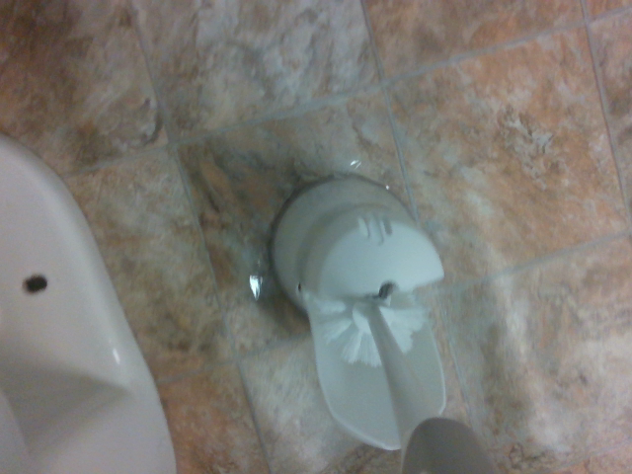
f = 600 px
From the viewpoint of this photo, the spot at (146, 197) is 46.9 centimetres away.
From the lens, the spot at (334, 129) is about 48.0 centimetres away.
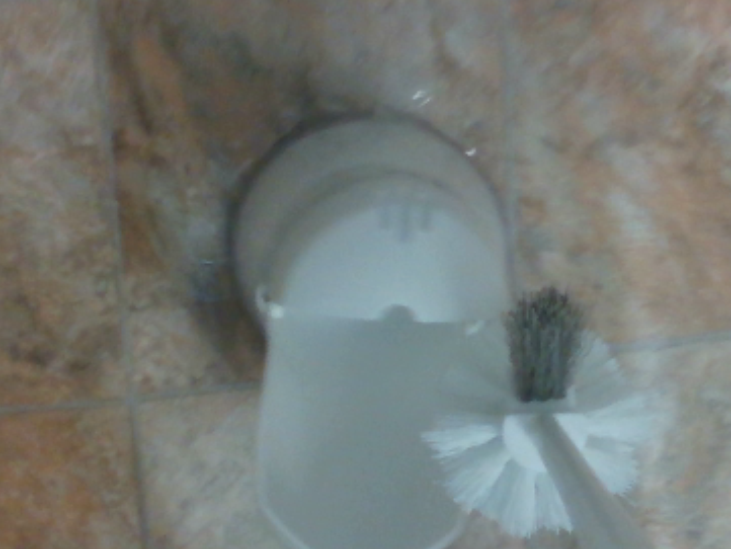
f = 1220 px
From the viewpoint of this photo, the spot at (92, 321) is 62.3 centimetres away.
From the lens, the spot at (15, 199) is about 61.1 centimetres away.
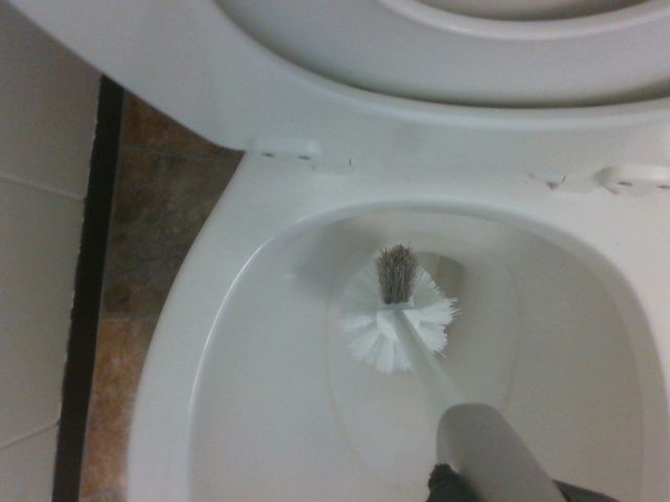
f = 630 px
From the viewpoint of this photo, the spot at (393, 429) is 55.0 centimetres away.
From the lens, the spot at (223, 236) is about 36.8 centimetres away.
